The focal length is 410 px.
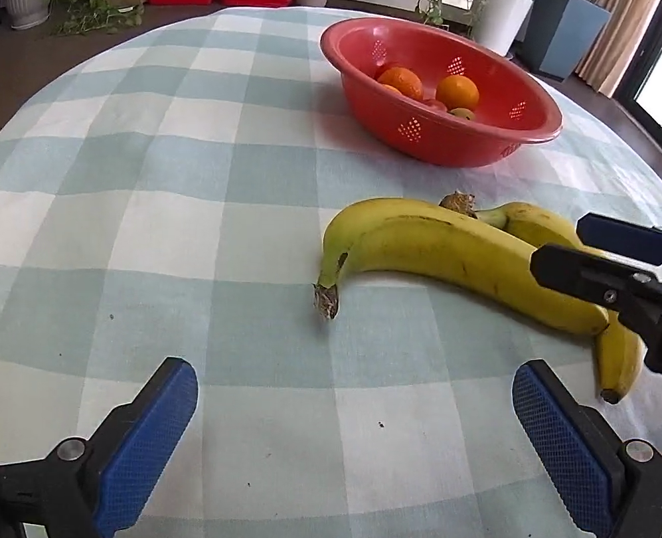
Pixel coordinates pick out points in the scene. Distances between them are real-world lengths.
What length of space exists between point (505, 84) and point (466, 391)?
0.28 m

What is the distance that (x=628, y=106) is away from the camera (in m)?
2.03

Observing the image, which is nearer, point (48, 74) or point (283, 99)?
point (283, 99)

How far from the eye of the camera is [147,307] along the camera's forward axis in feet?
0.57

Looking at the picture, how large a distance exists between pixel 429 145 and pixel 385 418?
0.584ft

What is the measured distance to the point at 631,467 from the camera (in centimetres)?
6.1

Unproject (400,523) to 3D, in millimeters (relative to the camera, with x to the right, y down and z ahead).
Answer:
(25, 98, 134)

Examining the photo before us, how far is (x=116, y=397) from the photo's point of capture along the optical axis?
14.5 centimetres

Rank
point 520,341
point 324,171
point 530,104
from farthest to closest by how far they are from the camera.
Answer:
point 530,104 > point 324,171 > point 520,341

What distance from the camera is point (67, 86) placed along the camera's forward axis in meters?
0.28

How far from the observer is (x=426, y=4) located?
1634 mm

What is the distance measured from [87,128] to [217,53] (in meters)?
0.16

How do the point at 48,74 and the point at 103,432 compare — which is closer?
the point at 103,432

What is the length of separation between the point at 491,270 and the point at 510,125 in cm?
18.5

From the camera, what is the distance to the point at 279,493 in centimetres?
13.6

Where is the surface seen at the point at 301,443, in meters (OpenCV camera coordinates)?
(-0.012, 0.068, 0.150)

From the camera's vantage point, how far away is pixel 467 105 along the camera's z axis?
315mm

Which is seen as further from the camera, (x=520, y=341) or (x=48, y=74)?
(x=48, y=74)

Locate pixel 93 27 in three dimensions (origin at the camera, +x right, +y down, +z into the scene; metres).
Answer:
(-1.094, -1.067, 1.392)

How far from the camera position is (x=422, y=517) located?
13.7cm

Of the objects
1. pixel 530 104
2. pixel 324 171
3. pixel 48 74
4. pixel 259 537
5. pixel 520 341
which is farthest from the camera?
pixel 48 74

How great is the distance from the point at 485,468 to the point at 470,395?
0.117ft

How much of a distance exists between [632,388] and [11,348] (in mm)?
327
